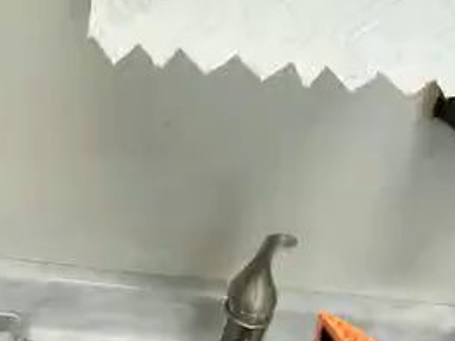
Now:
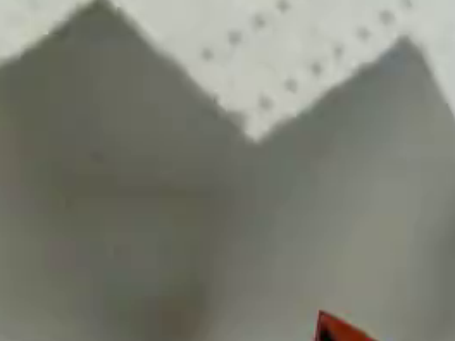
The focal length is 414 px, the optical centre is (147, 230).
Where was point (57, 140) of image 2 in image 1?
[142, 113]
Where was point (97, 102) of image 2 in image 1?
[170, 89]
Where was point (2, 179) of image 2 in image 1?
[103, 139]
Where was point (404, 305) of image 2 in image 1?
[373, 239]
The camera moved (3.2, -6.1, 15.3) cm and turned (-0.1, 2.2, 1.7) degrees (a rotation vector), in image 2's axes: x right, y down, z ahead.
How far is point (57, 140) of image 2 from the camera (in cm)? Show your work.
In image 1: (142, 113)
Lens distortion: small
With the camera's turn undone = (142, 113) rotated by (0.1, -2.2, -1.7) degrees = (123, 112)
Shift in x = 123 - 57 = 66 px
Pixels from centre = 123 - 147 = -24 px
Depth = (focal length * move right - pixels from centre * move ahead) / shift = (414 * 3.2 - (-24) * 15.3) / 66 = (1324.8 - (-367.2)) / 66 = 1692 / 66 = 25.6 cm
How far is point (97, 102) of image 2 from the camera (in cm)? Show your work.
In image 1: (170, 89)
Lens distortion: small
With the camera's turn undone = (170, 89) rotated by (0.1, -2.2, -1.7) degrees = (150, 88)
Shift in x = 150 - 97 = 53 px
Pixels from centre = 150 - 147 = 3 px
Depth = (focal length * move right - pixels from centre * move ahead) / shift = (414 * 3.2 - 3 * 15.3) / 53 = (1324.8 - 45.9) / 53 = 1278.9 / 53 = 24.1 cm
